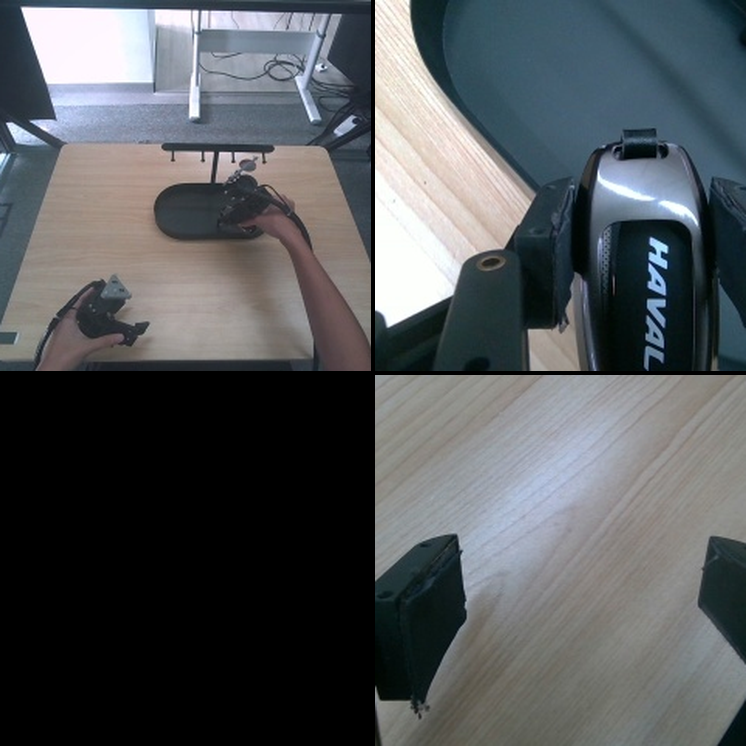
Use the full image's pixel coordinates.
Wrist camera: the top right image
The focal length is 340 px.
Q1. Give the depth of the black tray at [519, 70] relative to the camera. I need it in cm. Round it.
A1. Depth: 19 cm.

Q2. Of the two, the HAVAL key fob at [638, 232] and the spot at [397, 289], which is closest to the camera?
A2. Should be the HAVAL key fob at [638, 232].

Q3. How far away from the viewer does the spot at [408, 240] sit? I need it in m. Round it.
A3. Depth: 0.19 m.

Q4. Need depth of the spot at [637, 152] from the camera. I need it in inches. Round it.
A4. Estimated at 4 in.

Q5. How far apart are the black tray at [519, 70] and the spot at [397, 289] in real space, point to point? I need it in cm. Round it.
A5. approx 13 cm

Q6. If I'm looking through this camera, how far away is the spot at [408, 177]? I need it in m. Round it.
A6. I'd say 0.19 m.

